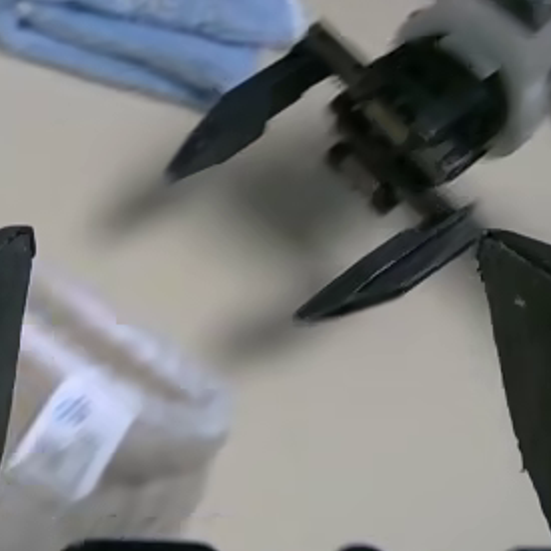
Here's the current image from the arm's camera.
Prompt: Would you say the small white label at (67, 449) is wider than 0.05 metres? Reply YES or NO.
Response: NO

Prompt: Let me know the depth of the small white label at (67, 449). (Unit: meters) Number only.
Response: 0.235

